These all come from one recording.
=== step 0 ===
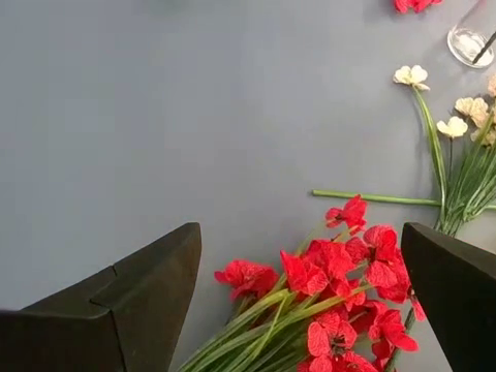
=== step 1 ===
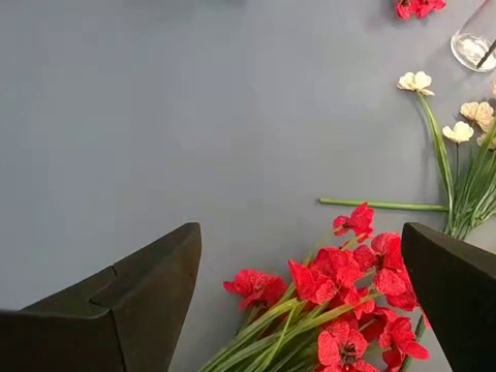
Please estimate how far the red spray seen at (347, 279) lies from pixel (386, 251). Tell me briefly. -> My estimate is 2.8 cm.
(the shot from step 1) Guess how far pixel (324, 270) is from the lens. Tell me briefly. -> 19.7 cm or so.
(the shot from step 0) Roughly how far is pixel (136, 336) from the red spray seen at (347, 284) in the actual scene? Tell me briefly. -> Just about 13.5 cm.
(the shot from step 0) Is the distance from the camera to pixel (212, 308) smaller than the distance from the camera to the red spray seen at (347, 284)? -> No.
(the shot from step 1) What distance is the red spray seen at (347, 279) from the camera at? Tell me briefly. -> Somewhere near 17.5 cm.
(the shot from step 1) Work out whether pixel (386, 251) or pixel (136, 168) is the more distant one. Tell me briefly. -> That's pixel (136, 168).
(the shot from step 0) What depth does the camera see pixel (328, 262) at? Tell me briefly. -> 17.6 cm, roughly.
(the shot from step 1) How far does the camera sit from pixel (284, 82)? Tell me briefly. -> About 31.3 cm from the camera.
